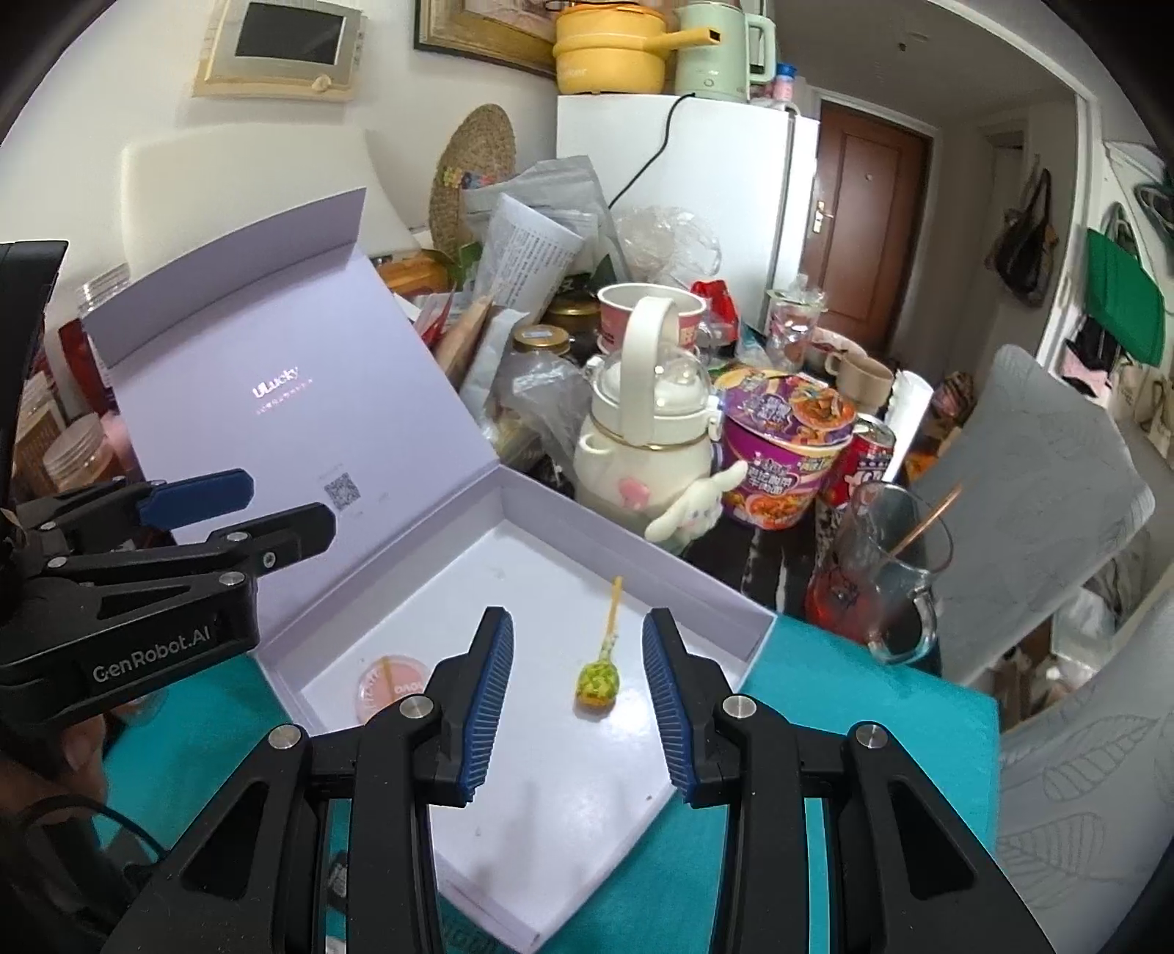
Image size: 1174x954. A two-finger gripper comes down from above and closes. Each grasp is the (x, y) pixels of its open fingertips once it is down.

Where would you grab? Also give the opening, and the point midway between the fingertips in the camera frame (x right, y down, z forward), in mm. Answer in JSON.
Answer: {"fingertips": [[560, 688], [633, 693]], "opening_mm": 44, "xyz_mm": [12, 114, 253]}

